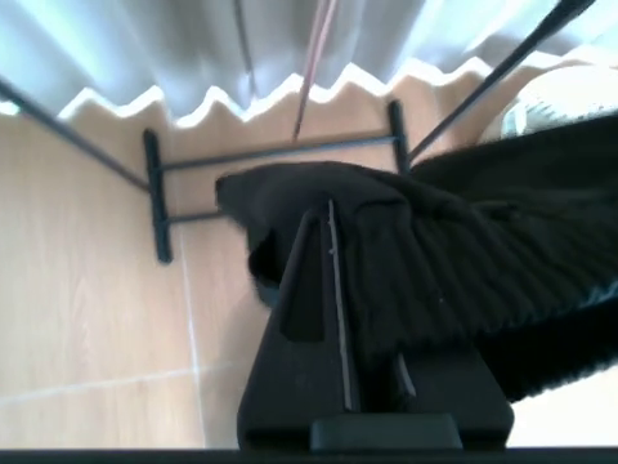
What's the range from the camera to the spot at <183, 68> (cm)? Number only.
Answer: 107.5
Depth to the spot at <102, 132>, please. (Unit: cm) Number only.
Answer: 128.5
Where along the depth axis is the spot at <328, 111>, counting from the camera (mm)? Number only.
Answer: 1334
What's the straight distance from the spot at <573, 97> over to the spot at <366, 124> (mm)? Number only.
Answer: 588
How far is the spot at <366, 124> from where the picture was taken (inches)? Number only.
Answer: 52.6
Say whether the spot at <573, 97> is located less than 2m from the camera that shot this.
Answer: Yep
